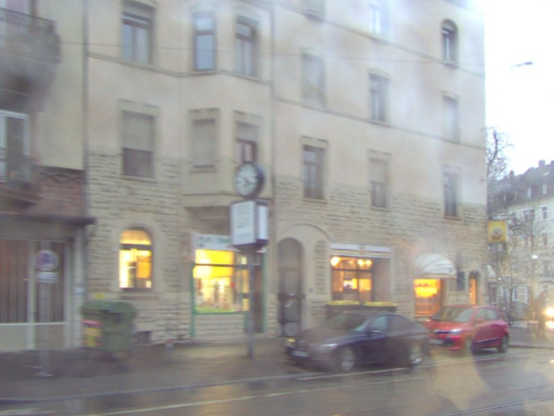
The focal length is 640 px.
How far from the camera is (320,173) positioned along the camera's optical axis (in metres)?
25.8

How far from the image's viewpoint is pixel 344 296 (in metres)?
24.6

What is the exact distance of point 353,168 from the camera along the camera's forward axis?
26908 millimetres

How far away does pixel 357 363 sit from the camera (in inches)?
654

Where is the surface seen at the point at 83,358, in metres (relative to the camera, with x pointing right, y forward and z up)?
(-4.49, 14.29, -3.33)

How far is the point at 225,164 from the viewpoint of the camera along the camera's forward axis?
21.1 m

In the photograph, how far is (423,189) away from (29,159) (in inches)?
717

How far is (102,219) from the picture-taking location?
19187 mm

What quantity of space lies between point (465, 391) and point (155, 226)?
12242 mm

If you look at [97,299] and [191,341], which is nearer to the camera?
[97,299]

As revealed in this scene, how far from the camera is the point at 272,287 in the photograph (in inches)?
914

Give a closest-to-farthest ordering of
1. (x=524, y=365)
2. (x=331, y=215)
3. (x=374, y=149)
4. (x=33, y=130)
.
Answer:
(x=524, y=365)
(x=33, y=130)
(x=331, y=215)
(x=374, y=149)

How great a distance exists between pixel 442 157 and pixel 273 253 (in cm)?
1151

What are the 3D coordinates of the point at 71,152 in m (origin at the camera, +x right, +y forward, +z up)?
(-6.08, 18.77, 1.58)

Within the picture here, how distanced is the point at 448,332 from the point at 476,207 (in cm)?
1370

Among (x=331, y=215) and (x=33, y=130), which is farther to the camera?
(x=331, y=215)

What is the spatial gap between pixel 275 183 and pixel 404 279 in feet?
26.2

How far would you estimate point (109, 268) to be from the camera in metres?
19.1

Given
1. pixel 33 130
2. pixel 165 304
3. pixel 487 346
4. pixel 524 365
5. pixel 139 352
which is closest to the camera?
pixel 524 365

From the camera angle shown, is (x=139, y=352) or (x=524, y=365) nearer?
(x=524, y=365)

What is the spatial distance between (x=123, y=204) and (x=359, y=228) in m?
10.8

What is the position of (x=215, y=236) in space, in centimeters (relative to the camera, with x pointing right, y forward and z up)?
(-212, 2163, -90)

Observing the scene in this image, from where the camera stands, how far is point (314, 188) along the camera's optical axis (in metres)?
25.7
